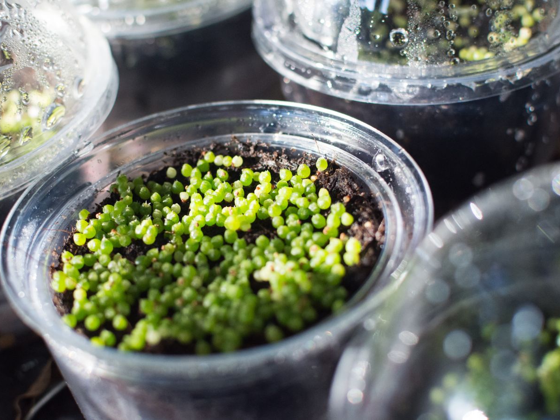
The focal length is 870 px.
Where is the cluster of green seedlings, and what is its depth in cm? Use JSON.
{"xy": [208, 258], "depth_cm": 14.8}
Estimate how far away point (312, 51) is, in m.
0.177
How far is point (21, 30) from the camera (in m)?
0.165
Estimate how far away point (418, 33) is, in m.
0.165
